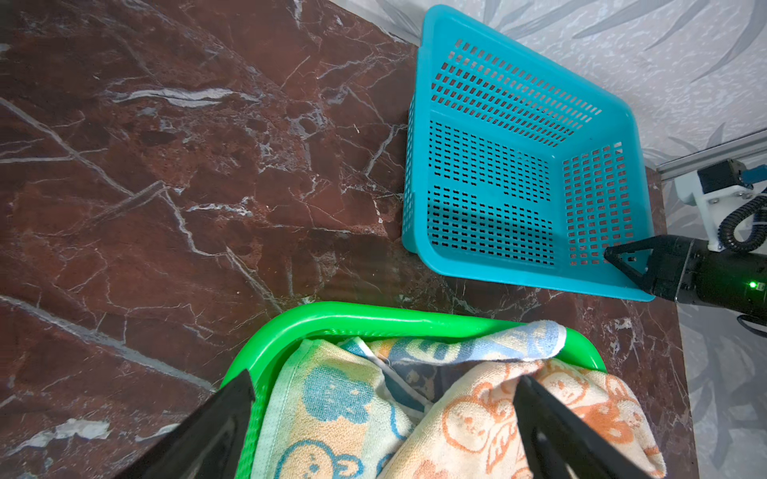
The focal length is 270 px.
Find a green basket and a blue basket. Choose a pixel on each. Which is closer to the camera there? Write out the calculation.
Green basket: at (331, 321), depth ≈ 19.8 cm
Blue basket: at (525, 180), depth ≈ 42.7 cm
Comparison: 19.8 < 42.7
Closer: green basket
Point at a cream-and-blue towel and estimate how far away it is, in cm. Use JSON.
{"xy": [355, 393], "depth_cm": 22.3}
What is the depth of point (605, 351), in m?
0.445
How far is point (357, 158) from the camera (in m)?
0.331
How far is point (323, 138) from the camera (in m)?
0.318
